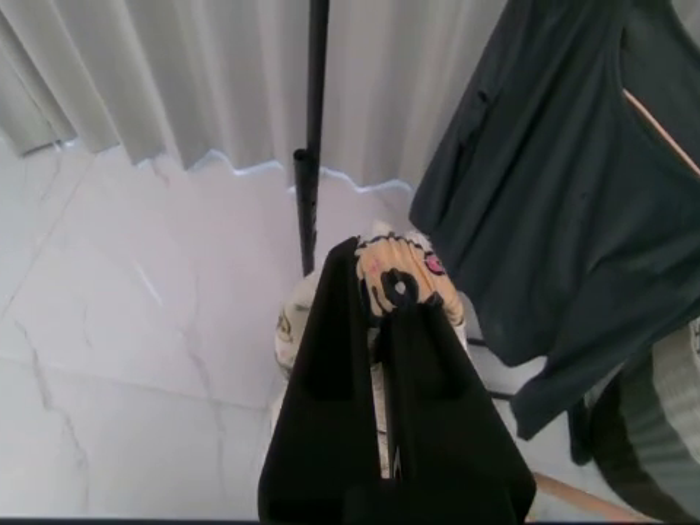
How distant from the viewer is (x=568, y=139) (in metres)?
0.606

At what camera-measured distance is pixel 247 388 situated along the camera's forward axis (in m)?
1.241

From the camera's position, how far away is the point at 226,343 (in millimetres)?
1298

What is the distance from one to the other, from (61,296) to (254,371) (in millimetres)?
610

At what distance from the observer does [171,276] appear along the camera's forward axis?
1382 mm

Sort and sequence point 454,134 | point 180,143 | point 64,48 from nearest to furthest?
point 454,134 → point 64,48 → point 180,143

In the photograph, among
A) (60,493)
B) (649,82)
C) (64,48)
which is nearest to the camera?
(649,82)

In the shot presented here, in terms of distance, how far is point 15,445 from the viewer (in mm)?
1113

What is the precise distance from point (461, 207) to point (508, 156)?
0.160 metres

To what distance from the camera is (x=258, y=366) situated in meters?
1.273

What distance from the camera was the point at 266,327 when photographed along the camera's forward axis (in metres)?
1.315

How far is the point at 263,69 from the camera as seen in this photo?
128.5 cm

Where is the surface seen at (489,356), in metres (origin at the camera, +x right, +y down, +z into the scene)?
(0.382, 0.260, 1.324)

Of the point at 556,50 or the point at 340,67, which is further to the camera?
the point at 340,67

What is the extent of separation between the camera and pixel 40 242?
139.8cm

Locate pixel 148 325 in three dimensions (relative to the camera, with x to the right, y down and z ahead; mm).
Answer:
(-568, 180, 1302)

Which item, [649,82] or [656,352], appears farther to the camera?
[656,352]

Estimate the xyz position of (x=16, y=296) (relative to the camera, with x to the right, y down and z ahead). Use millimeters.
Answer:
(-963, 100, 1308)

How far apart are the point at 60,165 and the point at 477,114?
143.3 cm

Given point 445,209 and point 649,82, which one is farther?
point 445,209

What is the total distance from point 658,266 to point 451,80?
0.783 meters

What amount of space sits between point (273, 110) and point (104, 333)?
802 millimetres

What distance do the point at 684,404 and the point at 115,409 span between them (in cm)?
125.6
